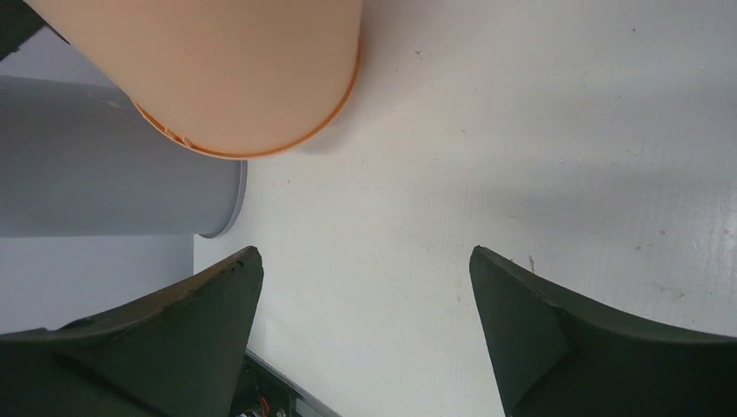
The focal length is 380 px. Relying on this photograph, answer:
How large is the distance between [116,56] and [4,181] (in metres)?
0.295

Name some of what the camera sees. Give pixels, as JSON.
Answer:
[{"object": "container", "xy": [217, 70]}]

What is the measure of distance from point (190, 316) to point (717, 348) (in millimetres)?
97

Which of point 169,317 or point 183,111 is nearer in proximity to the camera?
point 169,317

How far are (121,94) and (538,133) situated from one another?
19.89 inches

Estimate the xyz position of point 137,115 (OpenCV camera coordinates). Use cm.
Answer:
(-29.8, -12.5, 48.0)

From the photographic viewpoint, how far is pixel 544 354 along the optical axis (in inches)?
3.47

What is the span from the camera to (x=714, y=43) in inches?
8.57

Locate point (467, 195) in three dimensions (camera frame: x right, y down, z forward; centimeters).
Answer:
(8.5, -1.5, 32.6)

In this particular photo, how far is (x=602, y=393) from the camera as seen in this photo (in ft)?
0.219

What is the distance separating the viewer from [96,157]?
17.51 inches

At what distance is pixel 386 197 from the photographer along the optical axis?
1.268 feet

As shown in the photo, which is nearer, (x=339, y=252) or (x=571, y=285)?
(x=571, y=285)

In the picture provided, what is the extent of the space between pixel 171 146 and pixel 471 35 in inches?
15.77

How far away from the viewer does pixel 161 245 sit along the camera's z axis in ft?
2.469

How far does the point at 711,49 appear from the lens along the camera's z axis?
219 mm

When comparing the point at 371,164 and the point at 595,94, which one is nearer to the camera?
the point at 595,94

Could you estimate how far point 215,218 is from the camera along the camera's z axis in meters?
0.578
